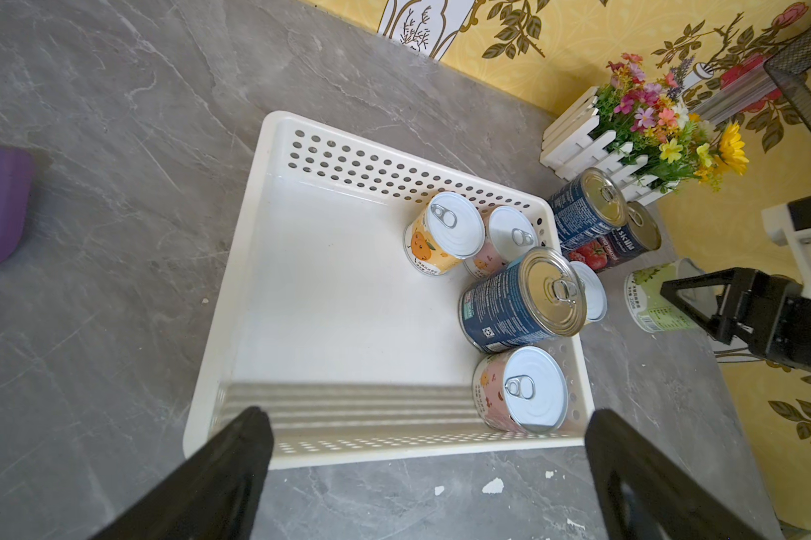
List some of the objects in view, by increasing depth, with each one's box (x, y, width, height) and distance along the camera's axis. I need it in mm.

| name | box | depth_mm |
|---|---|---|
| blue tin can | [458, 247, 128, 107] | 321 |
| white plastic basket | [183, 112, 410, 356] | 323 |
| pink fruit can | [472, 346, 96, 88] | 324 |
| orange fruit can | [403, 192, 82, 84] | 365 |
| pink fruit can | [464, 206, 75, 73] | 406 |
| blue tin can | [549, 168, 79, 87] | 426 |
| artificial flower bouquet | [594, 53, 154, 136] | 500 |
| white picket fence planter | [540, 86, 138, 119] | 576 |

